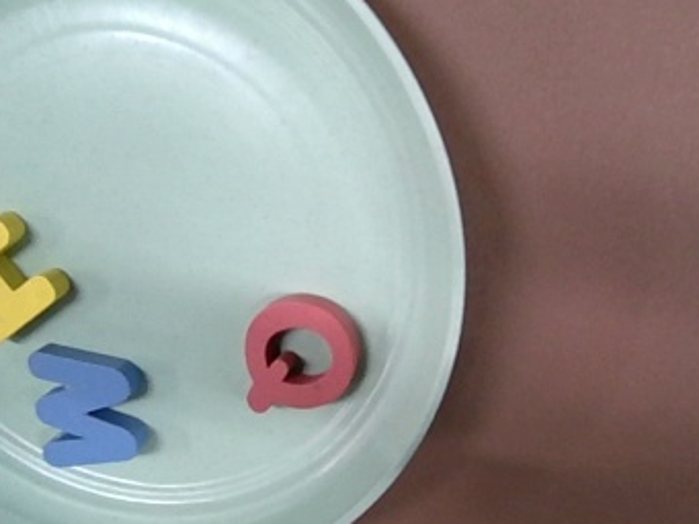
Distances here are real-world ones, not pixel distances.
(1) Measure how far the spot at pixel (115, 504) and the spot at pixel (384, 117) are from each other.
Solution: Close to 14.9 centimeters.
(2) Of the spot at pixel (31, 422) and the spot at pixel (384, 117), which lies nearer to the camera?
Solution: The spot at pixel (384, 117) is closer to the camera.
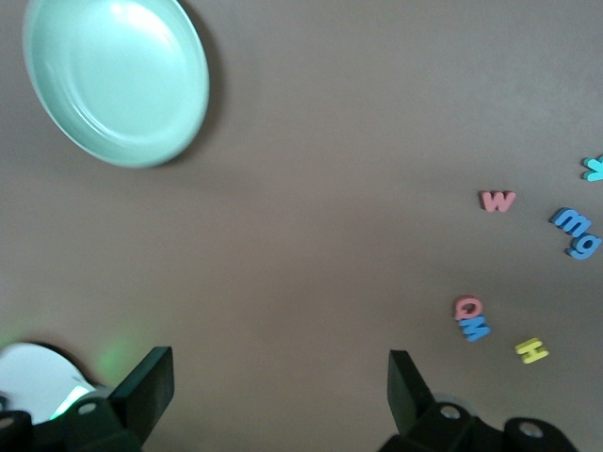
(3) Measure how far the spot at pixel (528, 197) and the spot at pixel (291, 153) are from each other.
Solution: Close to 28.3 centimeters.
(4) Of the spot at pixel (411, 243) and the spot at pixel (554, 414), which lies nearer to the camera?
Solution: The spot at pixel (411, 243) is closer to the camera.
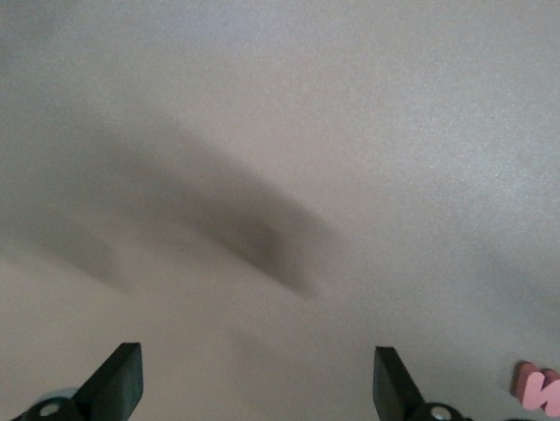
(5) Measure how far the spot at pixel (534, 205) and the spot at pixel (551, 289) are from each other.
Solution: Close to 4.8 centimeters.
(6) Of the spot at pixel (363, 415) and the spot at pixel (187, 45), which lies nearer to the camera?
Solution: The spot at pixel (187, 45) is closer to the camera.
